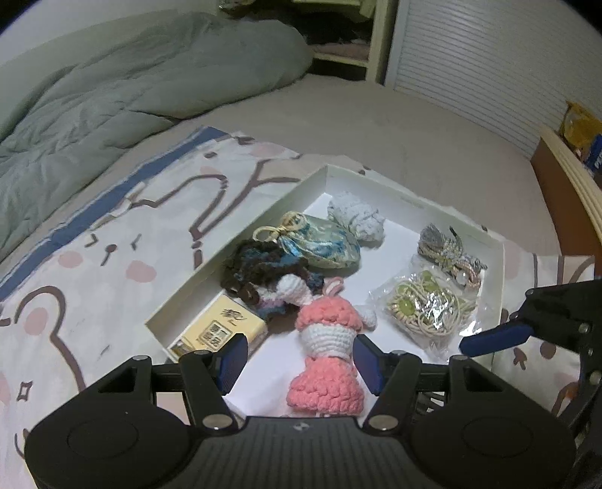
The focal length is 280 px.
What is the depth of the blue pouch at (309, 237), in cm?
30.2
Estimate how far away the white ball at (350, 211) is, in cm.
35.1
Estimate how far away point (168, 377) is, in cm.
8.8
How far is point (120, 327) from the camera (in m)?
0.254
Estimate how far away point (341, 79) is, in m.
0.883
